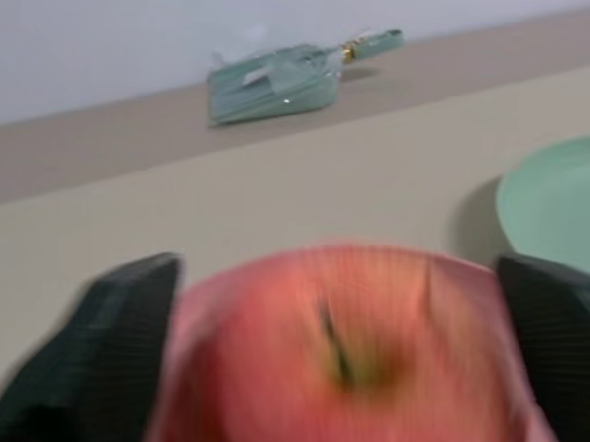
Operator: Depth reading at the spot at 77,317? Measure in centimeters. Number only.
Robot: 6.9
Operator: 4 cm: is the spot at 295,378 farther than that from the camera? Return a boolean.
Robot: True
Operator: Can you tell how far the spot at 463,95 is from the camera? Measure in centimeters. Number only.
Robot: 42.2
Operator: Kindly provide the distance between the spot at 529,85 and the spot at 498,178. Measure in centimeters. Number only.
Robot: 19.1
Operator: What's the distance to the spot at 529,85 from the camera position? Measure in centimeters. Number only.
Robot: 42.4
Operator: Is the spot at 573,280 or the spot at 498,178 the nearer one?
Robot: spot at 573,280
